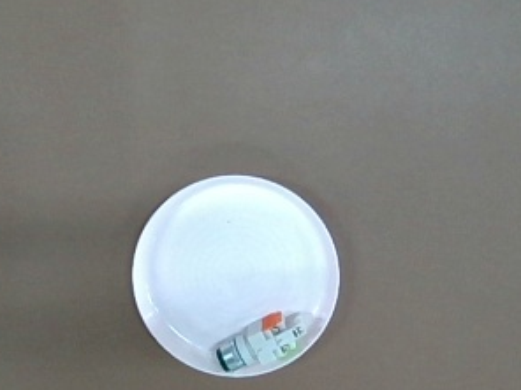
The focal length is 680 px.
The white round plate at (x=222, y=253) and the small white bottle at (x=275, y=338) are 9.0 centimeters apart.
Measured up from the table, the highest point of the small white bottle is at 2.2 centimeters.
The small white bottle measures 4.0 centimeters across.
